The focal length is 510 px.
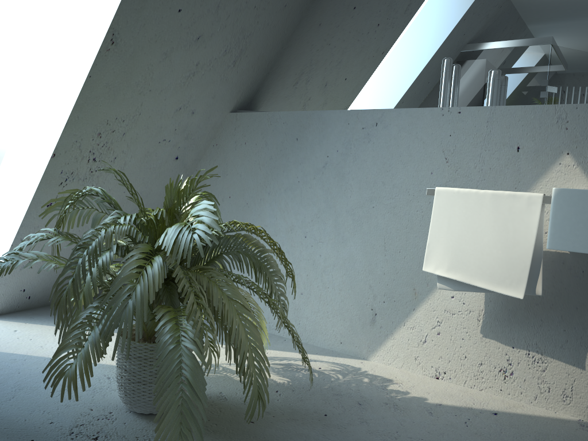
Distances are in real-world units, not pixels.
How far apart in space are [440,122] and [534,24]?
55cm

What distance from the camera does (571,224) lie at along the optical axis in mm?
1644

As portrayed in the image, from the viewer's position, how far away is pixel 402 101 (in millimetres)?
2495

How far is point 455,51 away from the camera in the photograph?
92.2 inches

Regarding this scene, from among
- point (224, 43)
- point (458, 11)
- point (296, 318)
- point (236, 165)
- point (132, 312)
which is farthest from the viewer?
point (236, 165)

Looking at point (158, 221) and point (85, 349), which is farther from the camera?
point (158, 221)

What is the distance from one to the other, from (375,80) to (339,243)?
0.84 m

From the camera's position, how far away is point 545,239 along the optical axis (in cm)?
205

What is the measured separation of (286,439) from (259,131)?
5.53ft

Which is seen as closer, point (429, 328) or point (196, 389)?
point (196, 389)

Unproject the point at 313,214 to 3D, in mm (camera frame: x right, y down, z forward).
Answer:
(101, -32, 2664)

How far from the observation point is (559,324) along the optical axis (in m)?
2.03

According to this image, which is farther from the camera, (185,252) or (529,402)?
(529,402)

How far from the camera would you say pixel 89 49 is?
2.16 meters

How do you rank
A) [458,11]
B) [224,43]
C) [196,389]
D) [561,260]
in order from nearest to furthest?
1. [196,389]
2. [561,260]
3. [458,11]
4. [224,43]

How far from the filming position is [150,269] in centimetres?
151

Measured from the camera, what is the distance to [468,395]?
216cm

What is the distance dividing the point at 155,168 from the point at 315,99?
98 centimetres

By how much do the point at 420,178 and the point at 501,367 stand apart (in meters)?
0.89

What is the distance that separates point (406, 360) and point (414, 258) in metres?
0.49

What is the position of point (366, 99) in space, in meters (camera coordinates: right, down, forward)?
(0.37, -0.62, 2.60)

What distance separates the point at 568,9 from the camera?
2.08 metres

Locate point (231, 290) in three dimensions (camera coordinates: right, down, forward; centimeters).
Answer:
(-20, 23, 165)
